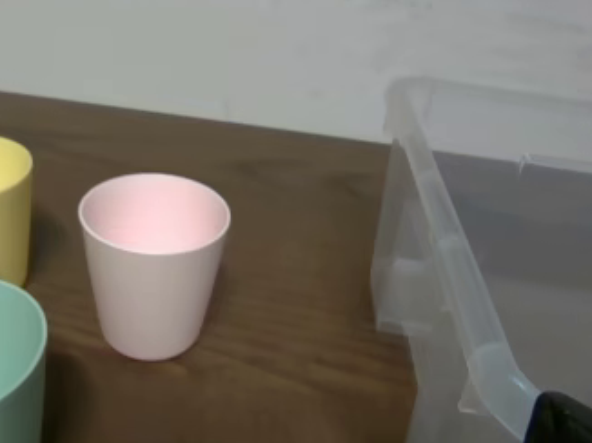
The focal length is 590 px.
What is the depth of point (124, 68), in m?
0.607
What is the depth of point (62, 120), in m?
0.586
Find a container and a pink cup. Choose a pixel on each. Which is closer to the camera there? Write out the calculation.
Container: pixel (589, 273), depth: about 42.0 cm
Pink cup: pixel (153, 216), depth: about 34.2 cm
Comparison: 34.2 < 42.0
Answer: pink cup
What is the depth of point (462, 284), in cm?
19.5
